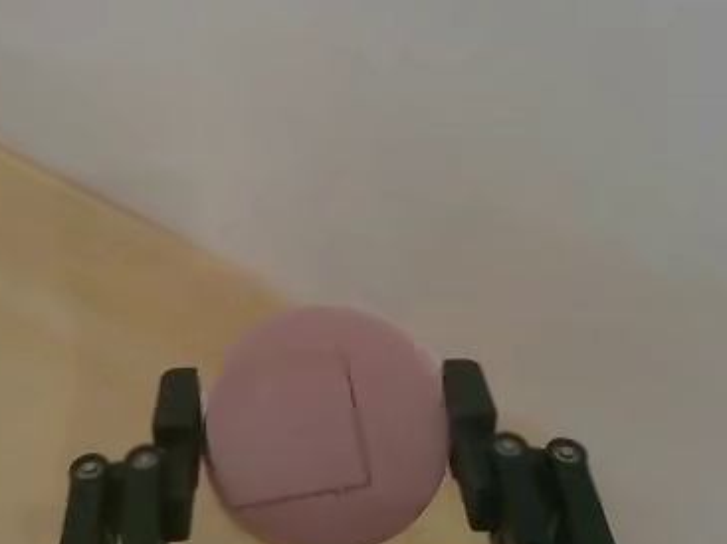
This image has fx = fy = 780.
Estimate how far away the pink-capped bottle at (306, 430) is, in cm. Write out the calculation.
True span ≈ 4.7 cm
Endpoints: (207, 430), (446, 430)
Apparent span = 446 − 207 = 239 px
Distance from the camera = focal length × true span ÷ apparent span = 780 × 4.7 ÷ 239 = 15.3 cm
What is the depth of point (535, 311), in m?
0.281
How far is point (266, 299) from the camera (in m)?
0.333
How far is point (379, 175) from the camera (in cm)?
26.9
